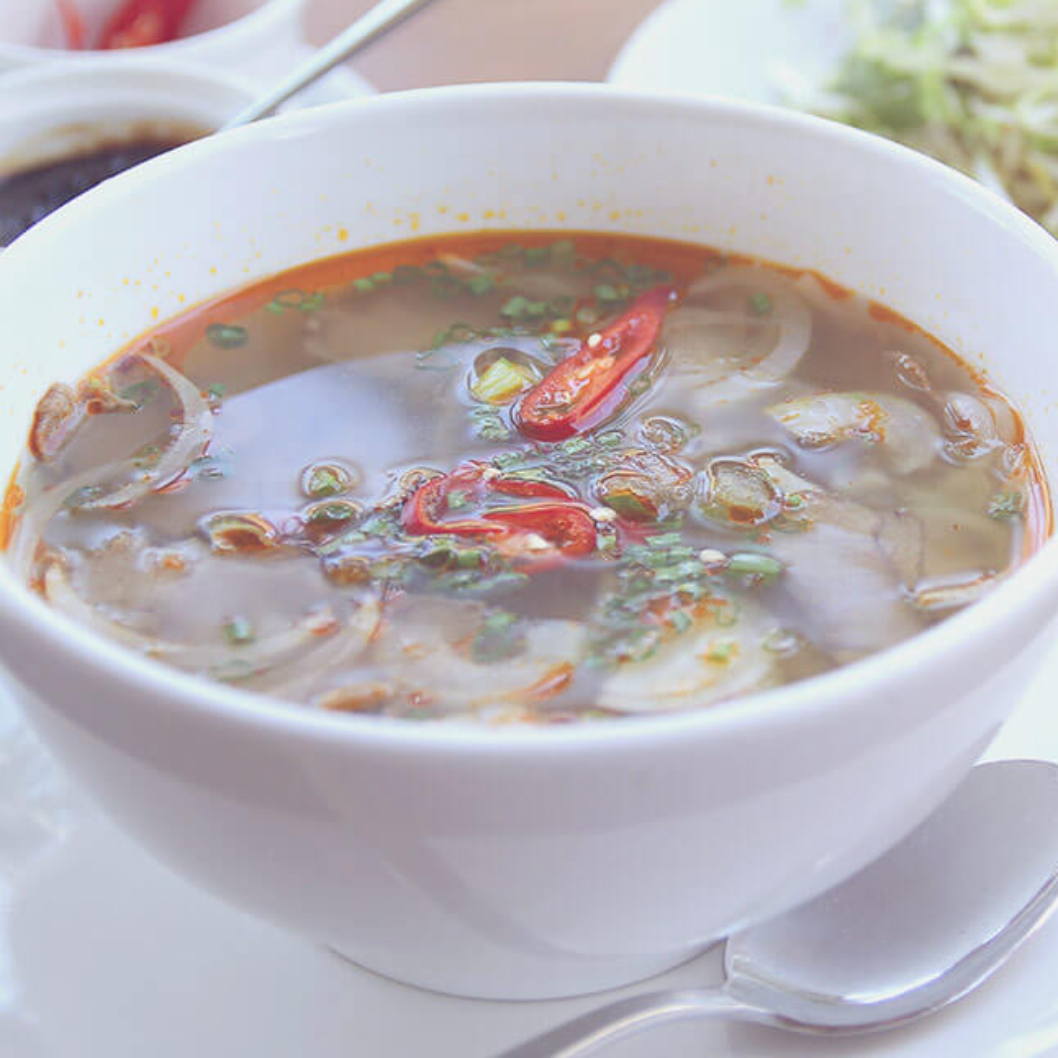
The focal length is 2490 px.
Query: Can you tell me whether the silver spoon in background at column 397, row 5 or the red chili pepper in dish at column 505, row 524 is closer to the camera? Answer in a sentence.
Result: In the comparison between the silver spoon in background at column 397, row 5 and the red chili pepper in dish at column 505, row 524, the closer to the camera is the red chili pepper in dish.
